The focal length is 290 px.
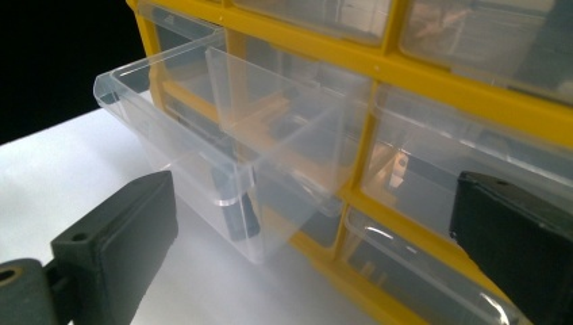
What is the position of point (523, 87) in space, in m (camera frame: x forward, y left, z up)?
(0.122, -0.100, 0.031)

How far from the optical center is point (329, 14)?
0.165 m

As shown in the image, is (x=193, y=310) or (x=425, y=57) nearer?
(x=425, y=57)

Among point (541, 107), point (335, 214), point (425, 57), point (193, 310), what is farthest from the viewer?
point (193, 310)

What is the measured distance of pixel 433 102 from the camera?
0.145 metres

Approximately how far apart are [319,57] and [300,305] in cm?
20.9

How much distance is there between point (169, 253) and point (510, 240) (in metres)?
0.293

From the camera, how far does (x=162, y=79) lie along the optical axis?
0.190 meters

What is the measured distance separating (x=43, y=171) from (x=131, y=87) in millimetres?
313

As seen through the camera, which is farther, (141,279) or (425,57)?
(425,57)

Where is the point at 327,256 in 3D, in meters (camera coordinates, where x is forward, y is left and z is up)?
(0.272, -0.039, -0.087)

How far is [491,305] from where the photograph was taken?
17.0 cm

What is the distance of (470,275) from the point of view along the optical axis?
6.58 inches

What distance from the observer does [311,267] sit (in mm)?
288

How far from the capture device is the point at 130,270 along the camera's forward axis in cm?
6.8

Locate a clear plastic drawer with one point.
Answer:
[223, 145]

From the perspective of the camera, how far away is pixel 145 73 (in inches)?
7.05

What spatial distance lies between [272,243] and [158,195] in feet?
0.327
